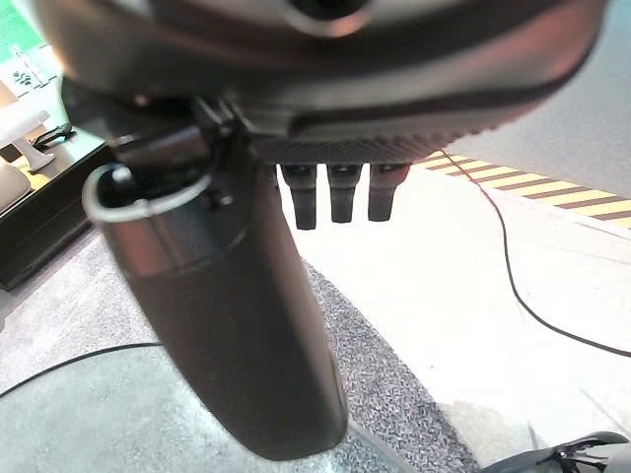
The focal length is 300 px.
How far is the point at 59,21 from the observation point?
1.42 inches

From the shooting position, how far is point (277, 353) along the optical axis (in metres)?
0.07

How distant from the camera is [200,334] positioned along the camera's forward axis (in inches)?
2.39

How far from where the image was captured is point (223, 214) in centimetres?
5.4

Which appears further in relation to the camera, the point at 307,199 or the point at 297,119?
the point at 307,199

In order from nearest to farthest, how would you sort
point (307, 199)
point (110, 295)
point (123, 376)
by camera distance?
point (307, 199), point (123, 376), point (110, 295)

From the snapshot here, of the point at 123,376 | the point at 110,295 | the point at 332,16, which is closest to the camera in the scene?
the point at 332,16

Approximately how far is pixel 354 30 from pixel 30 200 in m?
1.36

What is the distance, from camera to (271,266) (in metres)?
0.06

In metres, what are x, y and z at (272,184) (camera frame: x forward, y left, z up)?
(0.067, 0.010, 0.014)

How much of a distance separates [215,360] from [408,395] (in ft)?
1.28

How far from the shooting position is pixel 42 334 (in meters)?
0.78

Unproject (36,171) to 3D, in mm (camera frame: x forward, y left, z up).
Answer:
(1114, 1055, 280)

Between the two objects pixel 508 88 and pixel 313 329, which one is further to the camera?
pixel 313 329

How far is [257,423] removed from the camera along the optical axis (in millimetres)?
75

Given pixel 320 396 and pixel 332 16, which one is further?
pixel 320 396

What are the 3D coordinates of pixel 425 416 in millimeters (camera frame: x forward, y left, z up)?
(367, -136, -211)

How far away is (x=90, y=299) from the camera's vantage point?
80.9 centimetres

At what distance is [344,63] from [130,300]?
2.816 feet

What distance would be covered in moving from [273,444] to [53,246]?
128.5 centimetres

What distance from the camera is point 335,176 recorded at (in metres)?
0.12

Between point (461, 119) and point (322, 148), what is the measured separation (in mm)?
27

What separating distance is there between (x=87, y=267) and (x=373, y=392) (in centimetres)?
95.5
